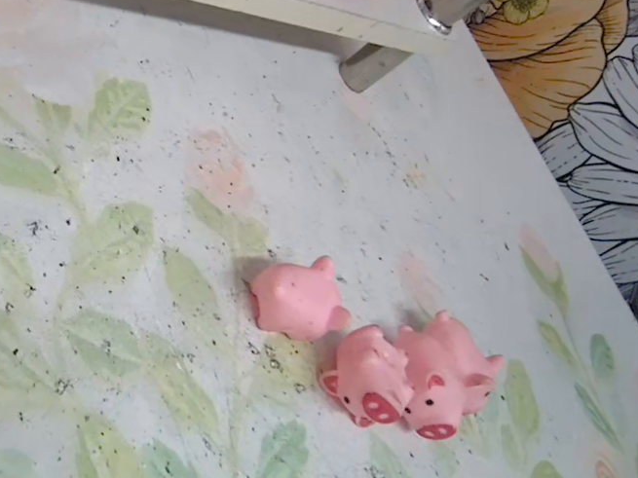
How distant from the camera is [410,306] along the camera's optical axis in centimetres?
42.9

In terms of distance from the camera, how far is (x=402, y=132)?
1.737ft

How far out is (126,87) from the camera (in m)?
0.314

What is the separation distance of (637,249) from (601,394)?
253 mm

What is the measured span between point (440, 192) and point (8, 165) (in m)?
0.353

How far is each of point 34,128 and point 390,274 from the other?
0.236 meters

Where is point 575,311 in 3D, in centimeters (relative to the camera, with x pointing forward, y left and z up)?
(60.9, -17.6, -4.7)

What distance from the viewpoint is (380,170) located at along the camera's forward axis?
0.477 meters

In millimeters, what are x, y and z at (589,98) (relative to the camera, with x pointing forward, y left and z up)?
(797, -249, 136)

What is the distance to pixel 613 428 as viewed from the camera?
1.832ft

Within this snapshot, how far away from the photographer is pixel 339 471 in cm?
32.0

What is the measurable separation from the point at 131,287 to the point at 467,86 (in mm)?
474

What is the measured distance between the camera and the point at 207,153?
0.343 metres

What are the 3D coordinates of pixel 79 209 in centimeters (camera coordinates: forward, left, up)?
(26.0, 9.7, 1.1)

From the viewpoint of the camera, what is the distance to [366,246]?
0.421m

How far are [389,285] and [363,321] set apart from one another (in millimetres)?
41

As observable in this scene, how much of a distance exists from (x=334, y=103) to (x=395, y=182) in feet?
0.210

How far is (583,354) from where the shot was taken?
22.85 inches
